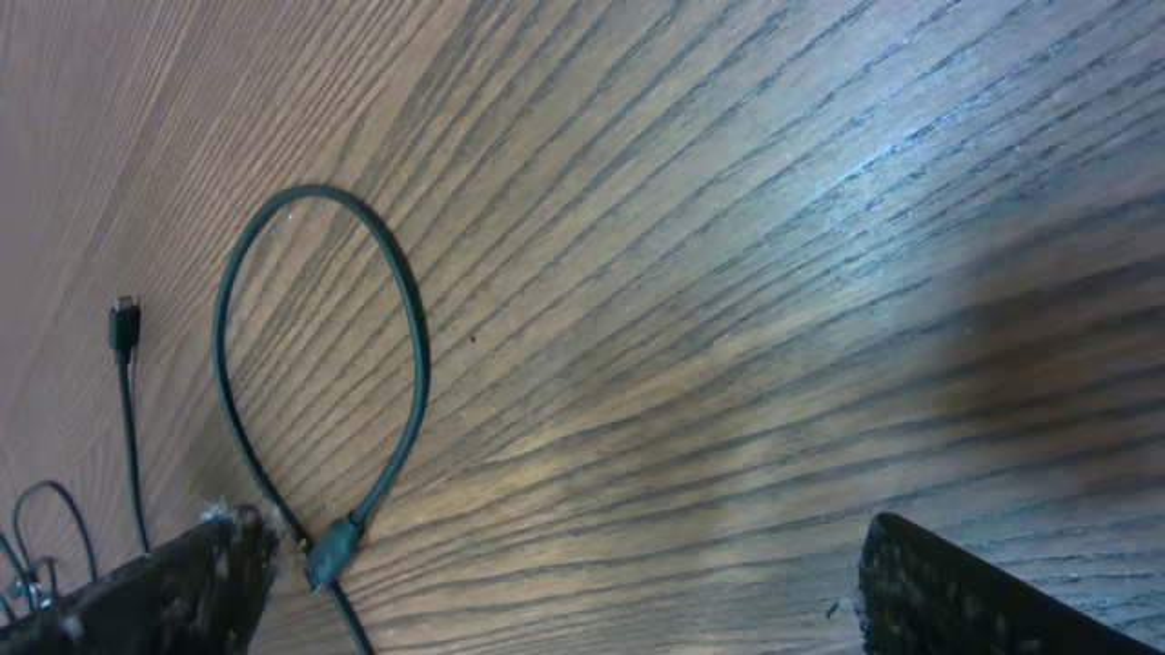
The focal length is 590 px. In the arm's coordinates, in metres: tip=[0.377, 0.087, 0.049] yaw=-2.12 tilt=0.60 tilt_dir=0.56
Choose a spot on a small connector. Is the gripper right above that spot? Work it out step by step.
Small connector: pixel (122, 312)
Going straight down, the gripper lands at: (703, 432)
Gap right in the picture: about -0.315 m
Gap up in the picture: about 0.003 m
Picture right, in the arm's axes = (cos(yaw), sin(yaw)) = (cos(-2.12), sin(-2.12)) = (-0.522, -0.853)
Picture up, in the arm's axes = (-sin(yaw), cos(yaw)) = (0.853, -0.522)
Move = gap right * picture right + gap up * picture up = -0.315 * (-0.522, -0.853) + 0.003 * (0.853, -0.522) = (0.167, 0.267) m
Goal = tip + move = (0.377, 0.087) + (0.167, 0.267) = (0.544, 0.354) m
Length of the move = sqrt(0.167^2 + 0.267^2) = 0.315 m
Lined up (within 0.02 m)? 0.315 >= 0.02, so no
